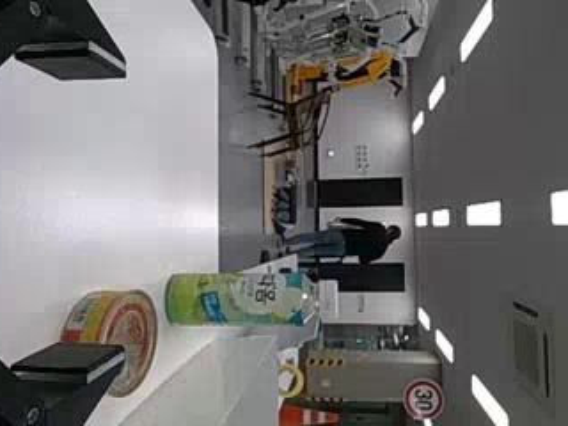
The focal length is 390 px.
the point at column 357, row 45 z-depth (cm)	373.8
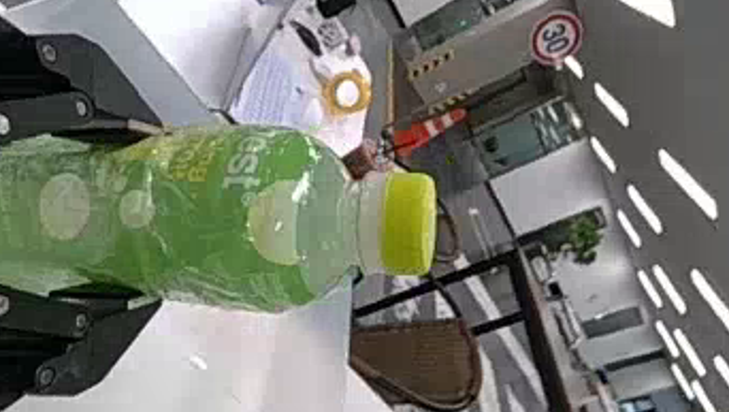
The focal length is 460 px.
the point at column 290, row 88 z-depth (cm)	110.1
